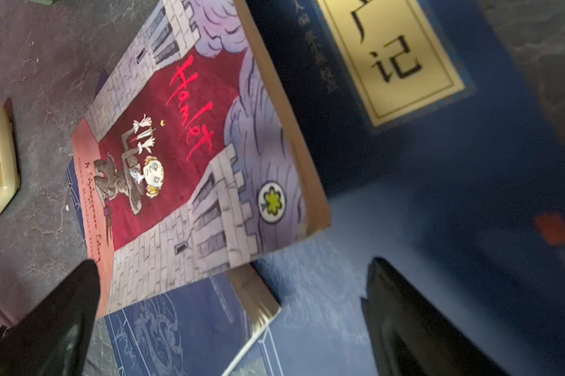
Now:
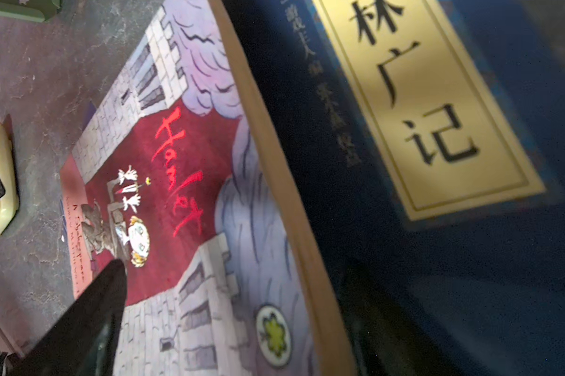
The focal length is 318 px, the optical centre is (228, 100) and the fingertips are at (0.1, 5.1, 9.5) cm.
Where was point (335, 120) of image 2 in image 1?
[319, 58]
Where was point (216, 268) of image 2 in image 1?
[225, 172]
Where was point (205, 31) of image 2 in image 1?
out of view
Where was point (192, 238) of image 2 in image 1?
[203, 157]
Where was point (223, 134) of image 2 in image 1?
[231, 66]
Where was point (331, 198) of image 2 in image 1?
[315, 119]
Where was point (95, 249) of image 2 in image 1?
[108, 196]
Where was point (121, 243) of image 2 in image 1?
[136, 182]
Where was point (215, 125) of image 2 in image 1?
[224, 61]
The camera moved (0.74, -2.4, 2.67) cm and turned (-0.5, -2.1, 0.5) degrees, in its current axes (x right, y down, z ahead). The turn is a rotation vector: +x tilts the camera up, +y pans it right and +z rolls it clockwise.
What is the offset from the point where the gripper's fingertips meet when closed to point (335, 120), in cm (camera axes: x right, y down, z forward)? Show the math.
In image 1: (319, 58)
Lens distortion: small
Corrected for the turn = (319, 58) rotated by (0.5, 2.1, -0.5) degrees = (331, 54)
Shift in y = 54 - 120 = -66 px
Pixels from centre = 54 - 100 = -46 px
Depth = (focal length * move down - pixels from centre * move ahead) / shift = (318 * (-2.4) - (-46) * 2.67) / (-66) = (-763.2 - (-122.82)) / (-66) = -640.38 / (-66) = 9.7 cm
Right of the camera = (x - centre x) * depth / focal length = (335 - 228) * 9.7 / 318 = 3.3 cm
Down from the camera = (y - centre y) * depth / focal length = (120 - 100) * 9.7 / 318 = 0.6 cm
From the fingertips = (right, down, depth) - fingertips = (3.3, 0.6, 9.7) - (0.1, 5.1, 9.5) = (3.2, -4.5, 0.2) cm
If I closed now, would that point be between the fingertips? no
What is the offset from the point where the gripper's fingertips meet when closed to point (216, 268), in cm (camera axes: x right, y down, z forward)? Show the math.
In image 1: (225, 172)
Lens distortion: small
Corrected for the turn = (225, 172) rotated by (0.5, 2.1, -0.5) degrees = (237, 169)
Shift in y = 169 - 268 = -99 px
Pixels from centre = 169 - 100 = 69 px
Depth = (focal length * move down - pixels from centre * move ahead) / shift = (318 * (-2.4) - 69 * 2.67) / (-99) = (-763.2 - 184.23) / (-99) = -947.43 / (-99) = 9.6 cm
Right of the camera ~ -0.4 cm
Down from the camera ~ 4.7 cm
From the fingertips = (right, down, depth) - fingertips = (-0.4, 4.7, 9.6) - (0.1, 5.1, 9.5) = (-0.5, -0.4, 0.1) cm
If I closed now, would that point be between the fingertips? yes
